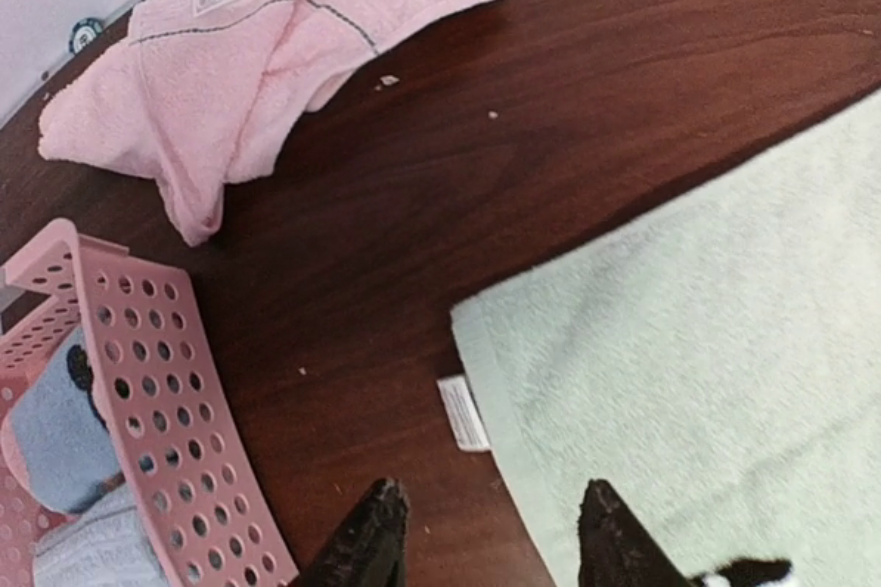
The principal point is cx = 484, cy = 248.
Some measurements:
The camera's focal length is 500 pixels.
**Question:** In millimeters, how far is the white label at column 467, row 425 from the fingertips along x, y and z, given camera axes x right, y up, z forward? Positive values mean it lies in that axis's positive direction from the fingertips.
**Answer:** (-8, -21, 104)

